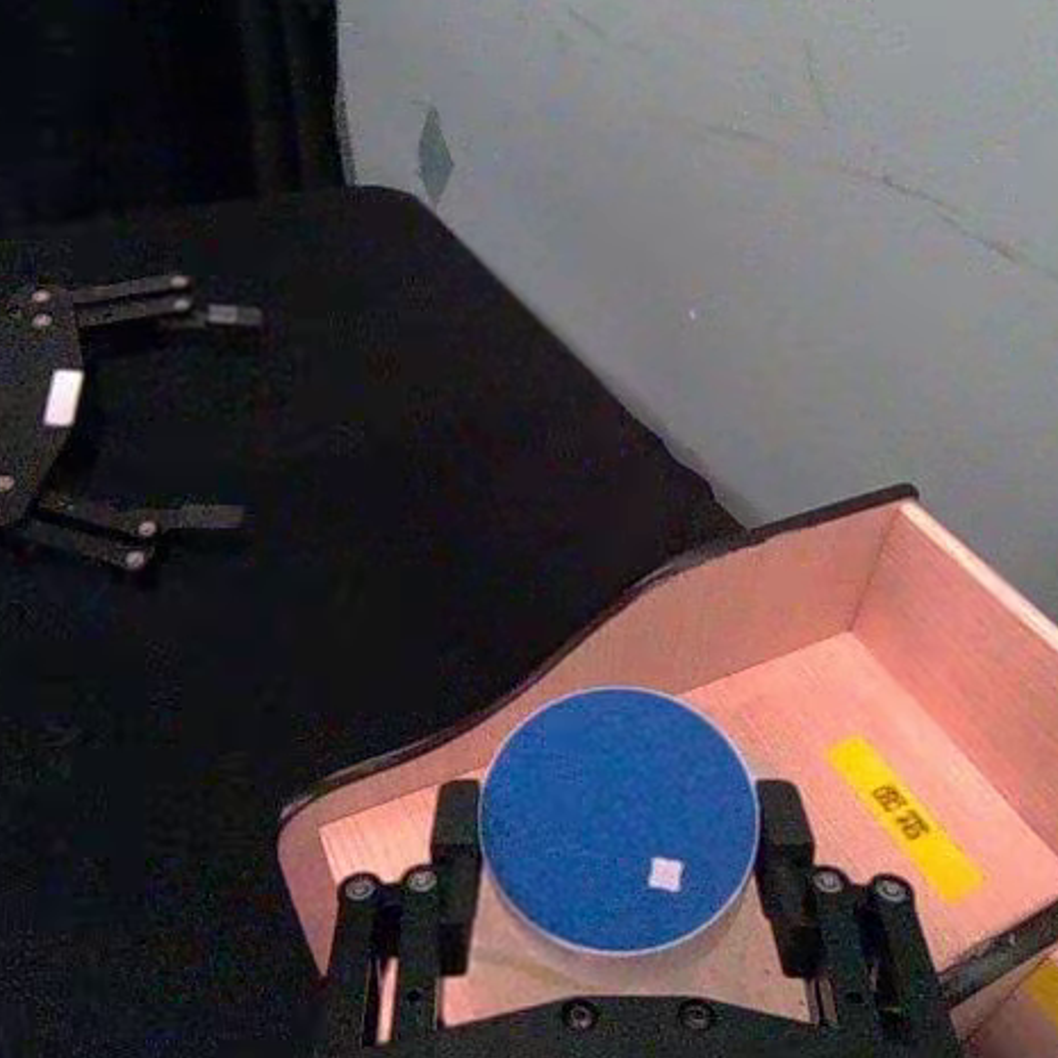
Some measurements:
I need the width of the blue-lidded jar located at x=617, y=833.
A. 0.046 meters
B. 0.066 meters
A
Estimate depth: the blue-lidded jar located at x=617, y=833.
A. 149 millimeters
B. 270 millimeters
A
